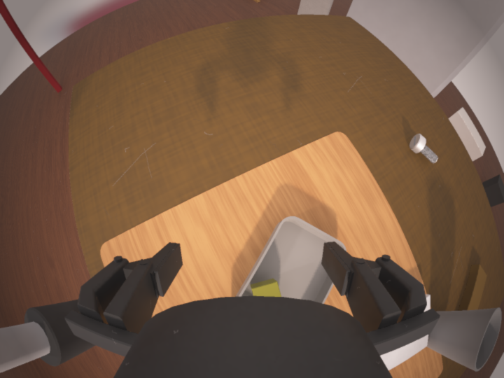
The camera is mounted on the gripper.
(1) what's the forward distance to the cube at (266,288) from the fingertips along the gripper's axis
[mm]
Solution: 43 mm
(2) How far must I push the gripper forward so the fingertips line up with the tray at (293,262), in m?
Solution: 0.076 m
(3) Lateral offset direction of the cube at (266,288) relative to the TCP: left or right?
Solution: right
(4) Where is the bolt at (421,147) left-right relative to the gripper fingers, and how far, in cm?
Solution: 26.0 cm to the right
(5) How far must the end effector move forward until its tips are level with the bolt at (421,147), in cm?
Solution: 13.5 cm
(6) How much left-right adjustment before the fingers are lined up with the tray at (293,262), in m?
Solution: 0.042 m to the right
